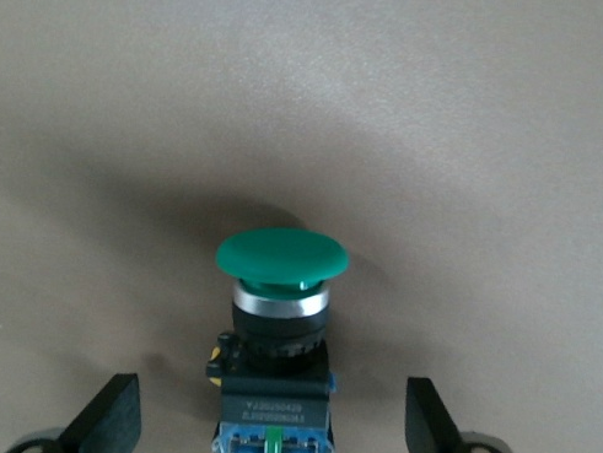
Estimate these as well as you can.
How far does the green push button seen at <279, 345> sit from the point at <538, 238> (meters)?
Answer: Around 0.095 m
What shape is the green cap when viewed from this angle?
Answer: It looks like a flattened oval dome, similar to a mushroom cap.
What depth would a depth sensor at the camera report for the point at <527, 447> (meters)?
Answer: Around 0.175 m
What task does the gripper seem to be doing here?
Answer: Approaching an object to grasp it
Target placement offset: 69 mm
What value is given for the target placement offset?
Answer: The target placement offset is 69 mm.
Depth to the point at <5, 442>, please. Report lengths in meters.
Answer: Around 0.172 m
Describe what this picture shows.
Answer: A green mushroom-head push button with a silver collar and a black body sits in front of a plain greyish-beige surface, between two dark gripper fingers.
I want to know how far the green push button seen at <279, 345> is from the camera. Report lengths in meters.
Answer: Around 0.135 m
